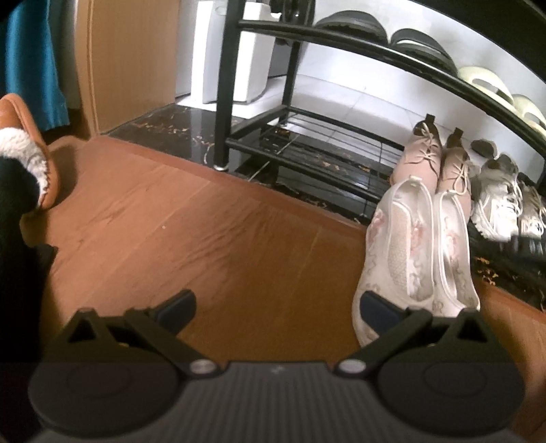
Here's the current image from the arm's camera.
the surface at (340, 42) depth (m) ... 0.242
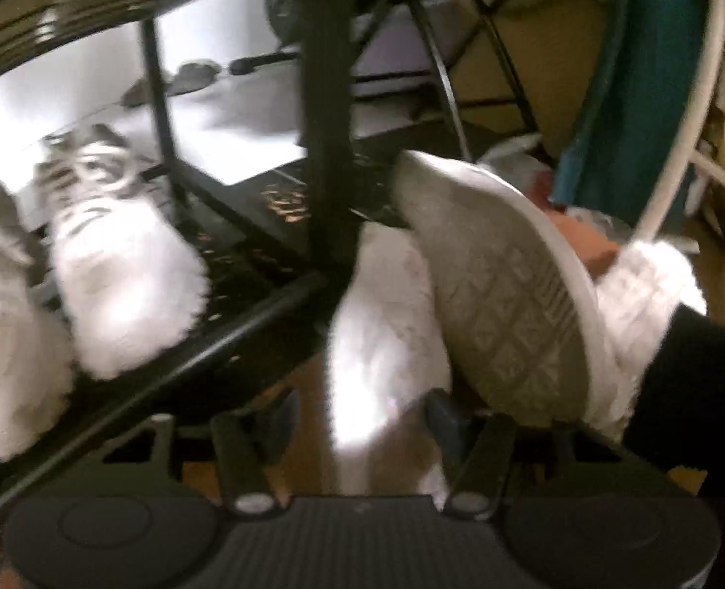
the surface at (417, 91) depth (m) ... 0.599
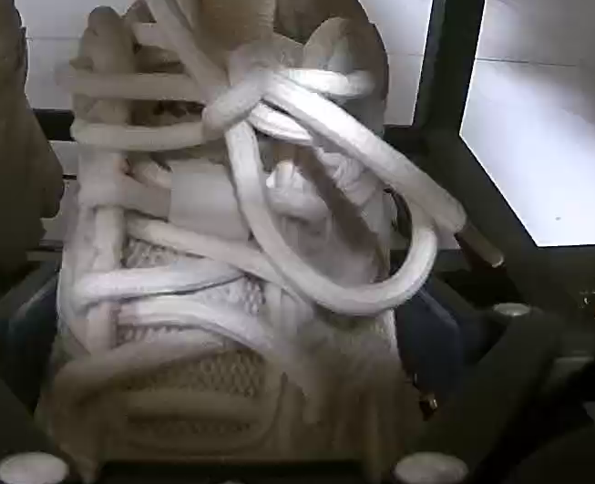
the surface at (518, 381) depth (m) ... 0.077
